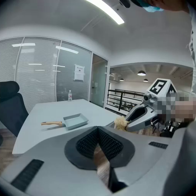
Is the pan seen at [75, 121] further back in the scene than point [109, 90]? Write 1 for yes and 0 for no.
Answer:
0
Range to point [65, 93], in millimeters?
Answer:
Close to 1414 millimeters.
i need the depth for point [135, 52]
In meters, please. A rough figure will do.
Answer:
About 1.48 meters.
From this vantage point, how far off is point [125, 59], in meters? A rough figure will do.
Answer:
Its depth is about 1.83 meters.
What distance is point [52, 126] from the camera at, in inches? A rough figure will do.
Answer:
I'd say 14 inches.
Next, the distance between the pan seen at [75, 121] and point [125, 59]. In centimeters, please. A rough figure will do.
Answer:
Somewhere around 248 centimeters.
